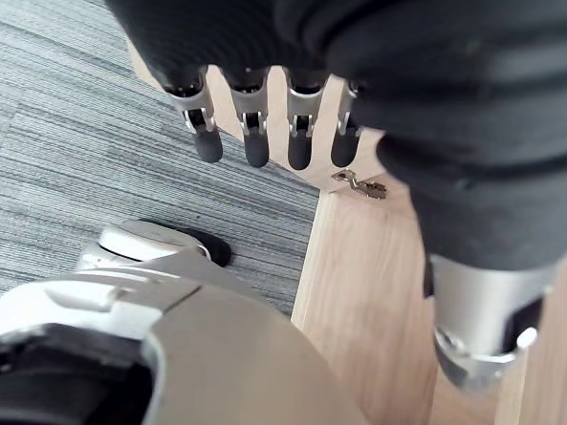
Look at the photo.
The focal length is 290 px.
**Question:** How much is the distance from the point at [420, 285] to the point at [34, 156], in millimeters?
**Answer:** 799 millimeters.

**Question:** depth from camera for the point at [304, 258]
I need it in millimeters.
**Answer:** 652 millimeters.

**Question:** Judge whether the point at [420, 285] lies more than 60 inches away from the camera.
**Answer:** No.

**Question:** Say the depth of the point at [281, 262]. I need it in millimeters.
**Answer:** 636 millimeters.

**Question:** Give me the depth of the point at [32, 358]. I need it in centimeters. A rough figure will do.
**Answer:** 8 centimeters.

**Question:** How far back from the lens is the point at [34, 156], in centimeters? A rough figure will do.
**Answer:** 51 centimeters.

